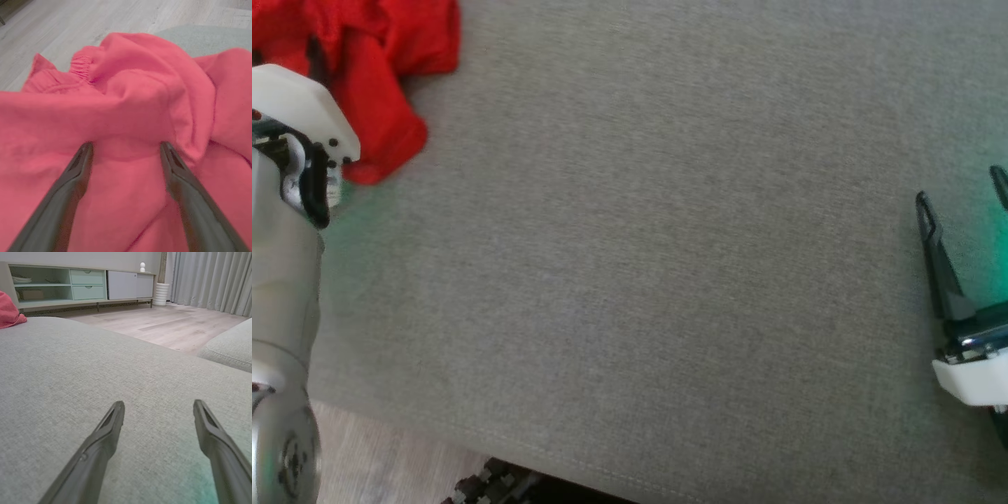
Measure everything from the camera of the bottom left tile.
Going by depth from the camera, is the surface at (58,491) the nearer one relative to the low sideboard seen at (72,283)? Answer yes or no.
Yes
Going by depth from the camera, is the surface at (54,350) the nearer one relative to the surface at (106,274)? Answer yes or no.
Yes
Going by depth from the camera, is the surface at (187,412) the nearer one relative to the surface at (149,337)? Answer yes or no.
Yes
